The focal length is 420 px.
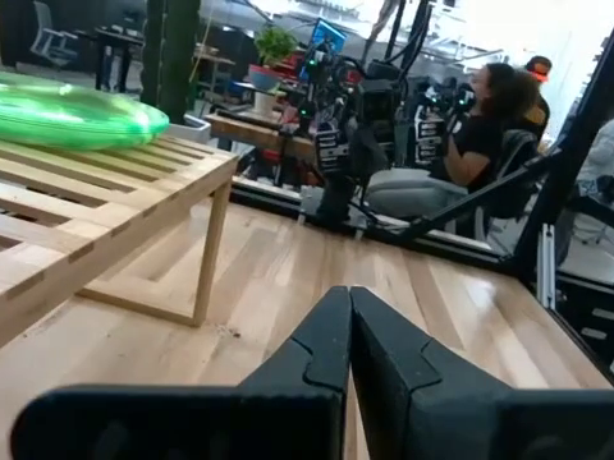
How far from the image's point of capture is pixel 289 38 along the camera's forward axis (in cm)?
239.1

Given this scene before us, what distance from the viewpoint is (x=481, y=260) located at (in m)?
0.773

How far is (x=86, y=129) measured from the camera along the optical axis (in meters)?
0.248

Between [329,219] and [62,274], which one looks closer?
[62,274]

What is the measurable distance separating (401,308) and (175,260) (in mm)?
293

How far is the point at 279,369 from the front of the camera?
0.063 meters

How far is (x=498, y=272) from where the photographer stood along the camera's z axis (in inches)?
30.36

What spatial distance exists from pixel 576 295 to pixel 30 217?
0.840 meters

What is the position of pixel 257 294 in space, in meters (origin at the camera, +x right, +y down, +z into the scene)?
(-0.057, 0.075, 0.482)

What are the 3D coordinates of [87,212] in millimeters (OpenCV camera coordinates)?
(-94, -7, 179)

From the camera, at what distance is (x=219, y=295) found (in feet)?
1.516

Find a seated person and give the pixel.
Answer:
(466, 142)

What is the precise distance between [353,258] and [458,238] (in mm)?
298

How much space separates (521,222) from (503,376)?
0.435 metres

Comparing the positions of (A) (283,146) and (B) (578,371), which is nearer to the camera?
(B) (578,371)

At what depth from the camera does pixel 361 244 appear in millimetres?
732

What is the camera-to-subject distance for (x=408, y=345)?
0.071 meters

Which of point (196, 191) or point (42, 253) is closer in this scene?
point (42, 253)
